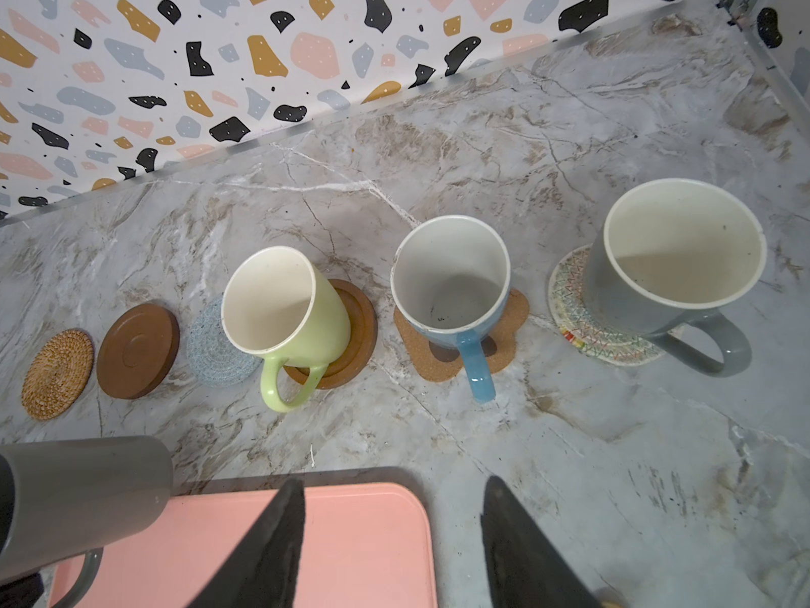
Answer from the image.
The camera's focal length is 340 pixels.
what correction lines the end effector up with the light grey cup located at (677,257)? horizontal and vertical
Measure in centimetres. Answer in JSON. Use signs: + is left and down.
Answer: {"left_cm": -21.1, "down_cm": -0.2}
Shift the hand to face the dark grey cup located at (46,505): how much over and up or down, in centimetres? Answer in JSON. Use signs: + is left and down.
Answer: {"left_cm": 21.6, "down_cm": 11.7}
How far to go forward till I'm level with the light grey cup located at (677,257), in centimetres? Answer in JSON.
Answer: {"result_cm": 17.3}
